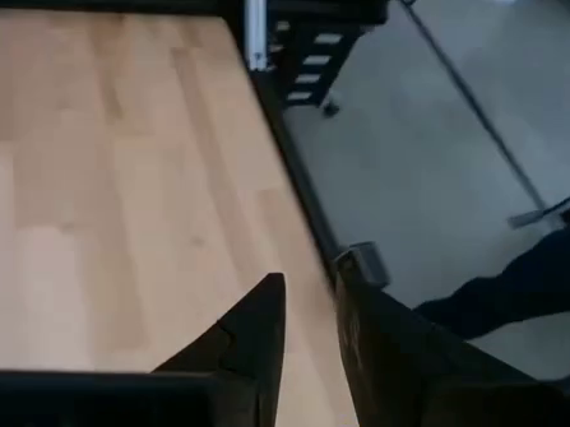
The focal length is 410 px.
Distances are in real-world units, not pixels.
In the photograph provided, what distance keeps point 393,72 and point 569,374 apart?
1.555m

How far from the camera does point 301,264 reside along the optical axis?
0.447 meters

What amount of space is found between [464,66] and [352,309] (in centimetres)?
268.8

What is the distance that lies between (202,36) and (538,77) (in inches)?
106.64

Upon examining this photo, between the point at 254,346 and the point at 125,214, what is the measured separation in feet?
1.220

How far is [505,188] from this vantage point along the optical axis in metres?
1.988

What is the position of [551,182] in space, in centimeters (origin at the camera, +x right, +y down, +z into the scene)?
(131.7, -15.1, 211.1)

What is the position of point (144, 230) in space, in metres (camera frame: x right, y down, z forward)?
(-0.139, 0.016, 0.402)

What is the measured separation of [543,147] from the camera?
88.58 inches

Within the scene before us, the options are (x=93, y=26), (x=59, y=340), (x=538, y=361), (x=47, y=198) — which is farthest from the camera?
(x=538, y=361)

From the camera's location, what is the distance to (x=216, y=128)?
50.0cm

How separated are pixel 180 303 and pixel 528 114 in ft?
8.324

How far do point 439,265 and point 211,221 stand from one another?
1.378 meters

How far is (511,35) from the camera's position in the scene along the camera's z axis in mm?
2786

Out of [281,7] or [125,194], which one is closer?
[125,194]

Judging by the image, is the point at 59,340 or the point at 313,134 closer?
the point at 59,340

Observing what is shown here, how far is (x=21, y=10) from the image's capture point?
19.16 inches

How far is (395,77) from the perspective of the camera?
218.2 cm

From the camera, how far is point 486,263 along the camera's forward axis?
1709 mm

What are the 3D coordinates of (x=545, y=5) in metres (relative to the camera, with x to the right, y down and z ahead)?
(1.935, -1.551, 3.191)

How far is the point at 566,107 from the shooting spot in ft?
8.325

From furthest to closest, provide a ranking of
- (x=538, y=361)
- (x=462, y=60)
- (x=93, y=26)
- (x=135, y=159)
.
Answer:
(x=462, y=60)
(x=538, y=361)
(x=93, y=26)
(x=135, y=159)

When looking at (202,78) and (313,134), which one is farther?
(313,134)
